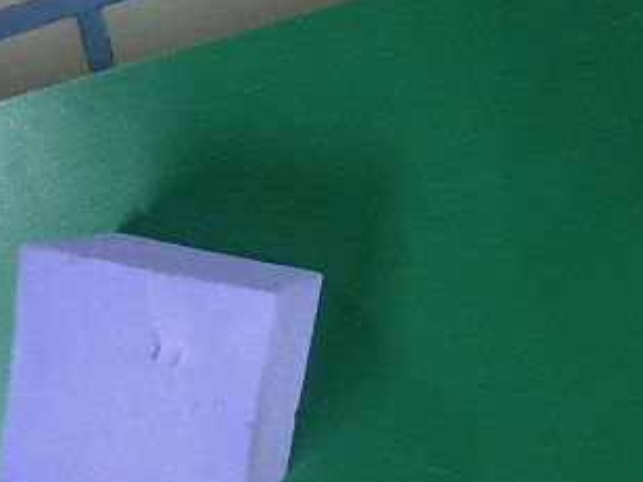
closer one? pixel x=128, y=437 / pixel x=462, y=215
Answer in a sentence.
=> Pretty sure it's pixel x=128, y=437.
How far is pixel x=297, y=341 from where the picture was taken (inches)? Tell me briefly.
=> Around 9.7 in.
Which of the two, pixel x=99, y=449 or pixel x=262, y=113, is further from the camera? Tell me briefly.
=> Probably pixel x=262, y=113.
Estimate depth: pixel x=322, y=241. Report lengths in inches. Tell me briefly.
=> About 10.7 in.
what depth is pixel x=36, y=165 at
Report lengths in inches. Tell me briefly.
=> Roughly 11.0 in from the viewpoint.
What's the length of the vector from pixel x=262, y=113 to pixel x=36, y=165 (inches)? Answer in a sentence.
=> It's about 2.6 in.
